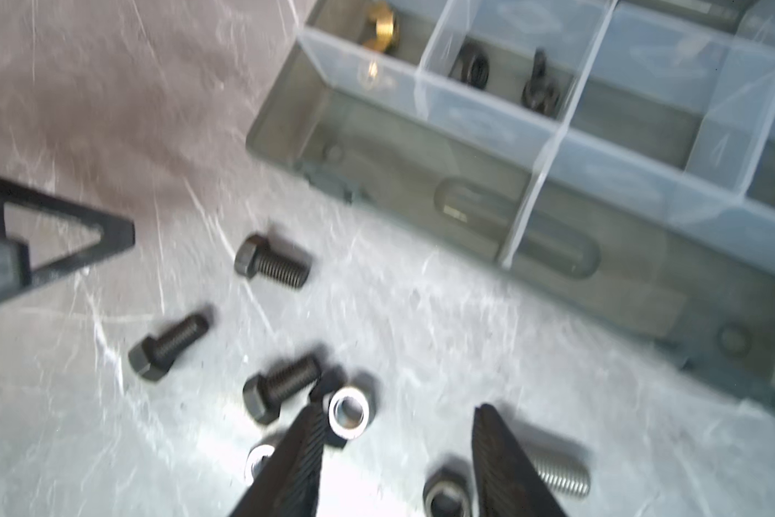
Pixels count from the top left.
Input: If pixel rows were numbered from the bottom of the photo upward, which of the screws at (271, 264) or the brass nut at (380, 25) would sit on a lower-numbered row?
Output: the screws
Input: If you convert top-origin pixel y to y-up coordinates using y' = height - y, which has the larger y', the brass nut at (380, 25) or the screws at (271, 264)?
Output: the brass nut
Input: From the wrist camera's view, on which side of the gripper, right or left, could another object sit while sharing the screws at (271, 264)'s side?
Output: left
